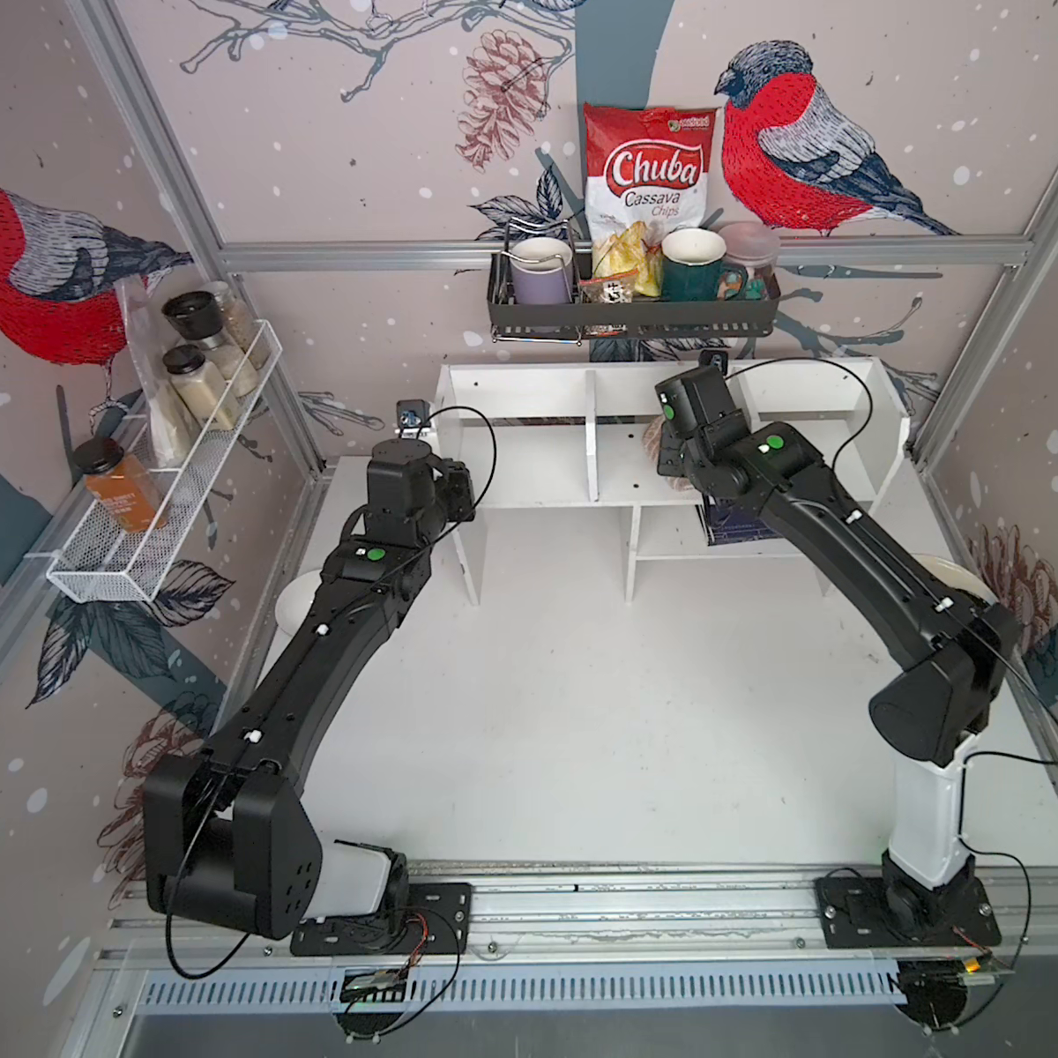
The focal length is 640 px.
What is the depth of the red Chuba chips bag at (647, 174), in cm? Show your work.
True size ≈ 16.8 cm
Edge pixels: (584, 174), (710, 174)
Size in pixels = 710 - 584 = 126 px
Distance from the camera = focal length × true size / size in pixels = 640 × 16.8 / 126 = 85.3 cm
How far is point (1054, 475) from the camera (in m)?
0.934
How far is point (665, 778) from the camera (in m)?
0.862
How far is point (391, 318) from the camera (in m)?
1.066
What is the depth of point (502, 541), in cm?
111.4
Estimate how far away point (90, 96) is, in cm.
73.4
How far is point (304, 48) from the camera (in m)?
0.773
